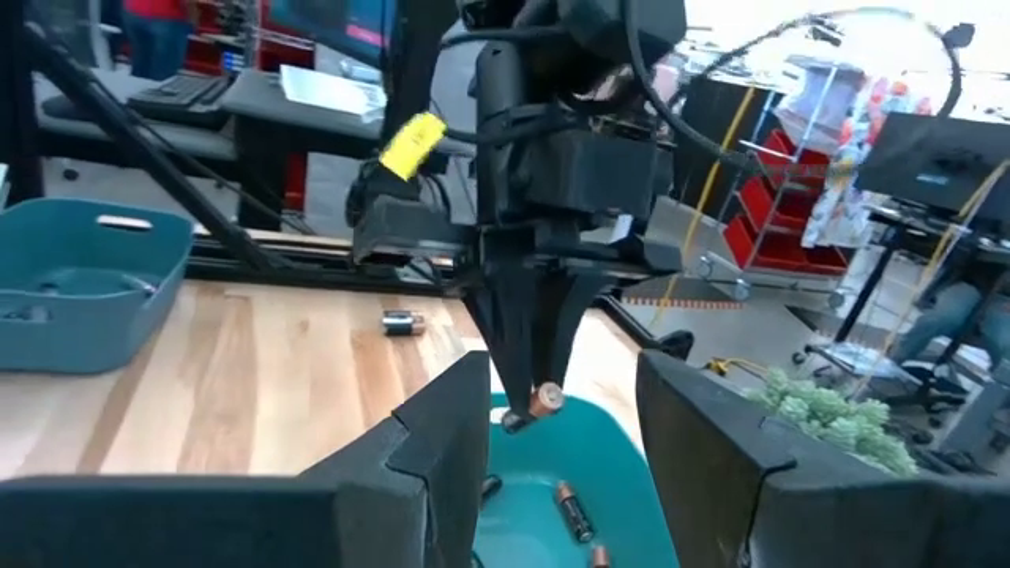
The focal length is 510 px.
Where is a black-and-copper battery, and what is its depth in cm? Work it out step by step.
Pixel: (401, 322)
Edges: (382, 323), (425, 323)
Size in the image = 425 − 382 = 43 px
Physical size ≈ 5.2 cm
Depth = focal length × physical size / size in the image = 510 × 5.2 / 43 = 61.7 cm
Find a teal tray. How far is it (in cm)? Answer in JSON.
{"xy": [576, 450], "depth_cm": 42.3}
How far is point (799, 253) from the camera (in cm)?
381.4
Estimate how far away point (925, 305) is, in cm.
268.3
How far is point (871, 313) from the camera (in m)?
3.396
